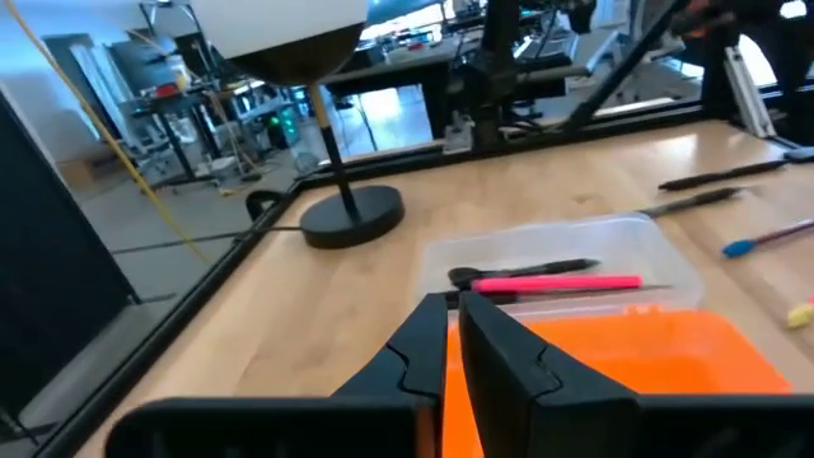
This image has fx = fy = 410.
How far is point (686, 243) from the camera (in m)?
0.391
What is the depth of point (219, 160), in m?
4.099
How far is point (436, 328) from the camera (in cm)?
8.2
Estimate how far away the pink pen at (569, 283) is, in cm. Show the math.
Actual size: about 14.0 cm
Endpoints: (472, 283), (641, 283)
Apparent size = 641 - 472 = 169 px
Depth = focal length * actual size / apparent size = 410 * 14.0 / 169 = 34.0 cm
